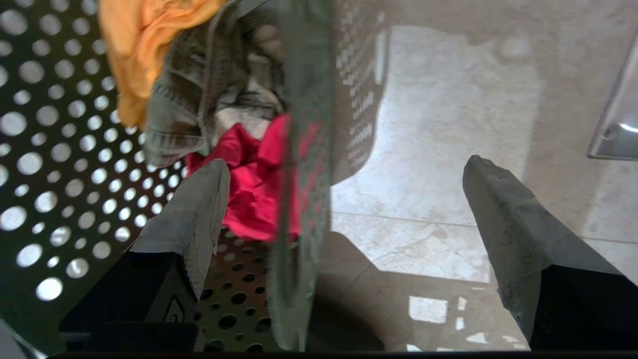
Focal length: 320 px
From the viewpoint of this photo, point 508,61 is 0.410 metres away.
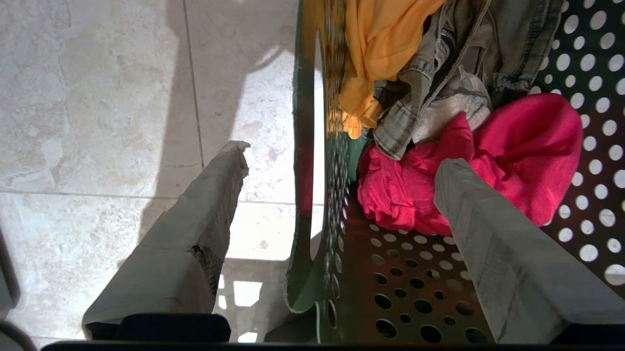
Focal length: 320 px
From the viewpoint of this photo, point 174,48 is 0.440 metres away.
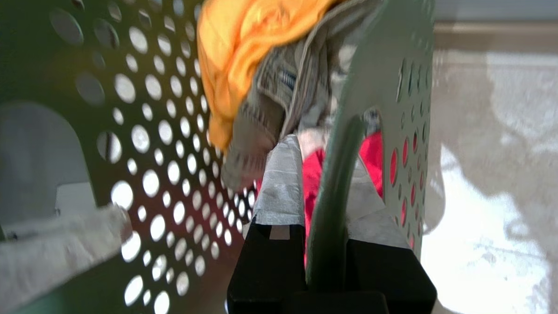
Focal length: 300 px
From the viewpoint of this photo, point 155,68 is 0.215 metres away.
